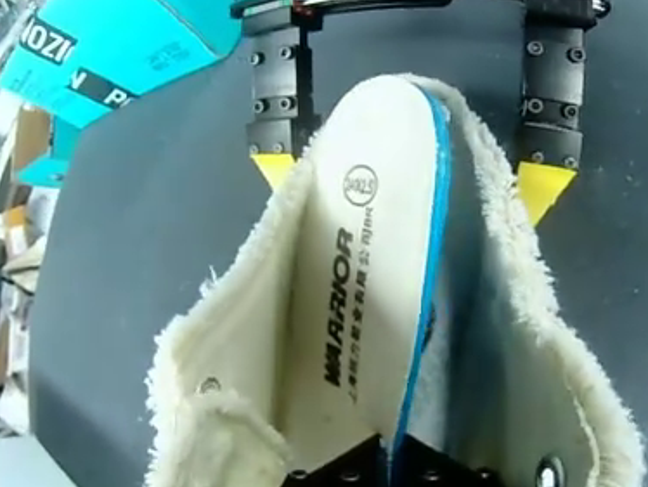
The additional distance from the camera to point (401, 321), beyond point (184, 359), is 21 mm.
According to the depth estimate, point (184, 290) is 210 mm from the camera.
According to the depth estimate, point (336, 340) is 109 mm from the camera.
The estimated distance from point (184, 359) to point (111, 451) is 237 mm.
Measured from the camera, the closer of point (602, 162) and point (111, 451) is point (602, 162).
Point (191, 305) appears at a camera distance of 204 mm.
